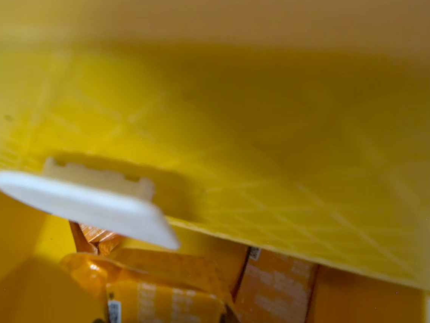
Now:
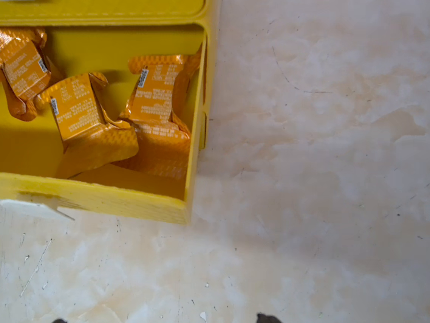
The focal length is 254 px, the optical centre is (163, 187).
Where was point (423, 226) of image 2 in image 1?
out of view
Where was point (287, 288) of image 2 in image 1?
out of view
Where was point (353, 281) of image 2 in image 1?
out of view
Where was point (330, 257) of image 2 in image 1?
out of view
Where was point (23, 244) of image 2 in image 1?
out of view
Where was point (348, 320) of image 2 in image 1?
out of view
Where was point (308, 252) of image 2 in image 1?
out of view
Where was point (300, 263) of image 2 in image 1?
out of view
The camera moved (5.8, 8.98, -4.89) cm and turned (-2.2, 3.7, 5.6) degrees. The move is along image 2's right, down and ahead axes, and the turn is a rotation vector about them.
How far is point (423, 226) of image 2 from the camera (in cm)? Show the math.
Same point in image 1: out of view, so can't triangulate
Depth: about 22.0 cm
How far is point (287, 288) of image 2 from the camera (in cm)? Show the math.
Same point in image 1: out of view, so can't triangulate
Depth: about 22.3 cm
